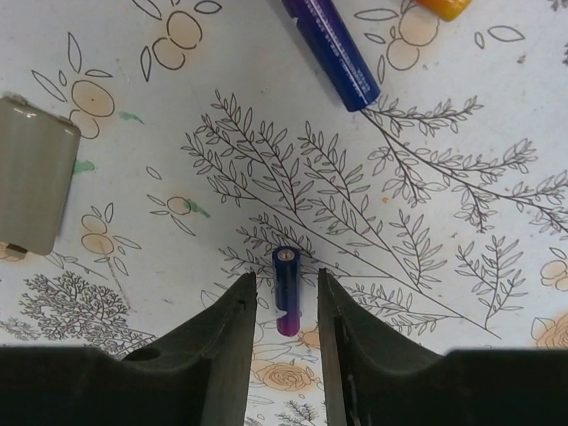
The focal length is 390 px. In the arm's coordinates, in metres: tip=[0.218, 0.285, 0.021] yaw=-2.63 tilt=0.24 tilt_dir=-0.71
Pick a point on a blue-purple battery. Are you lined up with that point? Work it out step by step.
Blue-purple battery: at (287, 276)
Going straight down, the gripper lands at: (286, 279)
Offset right in the image: about 0.000 m
Offset up in the image: about 0.001 m
Image right, in the arm's axes = (cos(yaw), sin(yaw)) = (cos(-2.63), sin(-2.63)) = (-0.872, -0.490)
Image up, in the arm's axes = (-sin(yaw), cos(yaw)) = (0.490, -0.872)
Move = offset right * image right + offset up * image up = 0.000 * (-0.872, -0.490) + 0.001 * (0.490, -0.872) = (0.000, -0.001) m
New position = tip + move = (0.218, 0.285) + (0.000, -0.001) = (0.218, 0.284) m
Length of the move = sqrt(0.000^2 + (-0.001)^2) = 0.001 m
Lined up (within 0.02 m)? 0.001 < 0.02, so yes
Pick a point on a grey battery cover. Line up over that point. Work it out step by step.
Grey battery cover: at (30, 176)
Going straight down, the gripper lands at: (286, 279)
Offset right in the image: about -0.085 m
Offset up in the image: about 0.042 m
Image right, in the arm's axes = (cos(yaw), sin(yaw)) = (cos(-2.63), sin(-2.63)) = (-0.872, -0.490)
Image up, in the arm's axes = (-sin(yaw), cos(yaw)) = (0.490, -0.872)
Move = offset right * image right + offset up * image up = -0.085 * (-0.872, -0.490) + 0.042 * (0.490, -0.872) = (0.095, 0.005) m
New position = tip + move = (0.218, 0.285) + (0.095, 0.005) = (0.313, 0.290) m
Length of the move = sqrt(0.095^2 + 0.005^2) = 0.095 m
Lined up to begin with (within 0.02 m)? 0.095 >= 0.02, so no
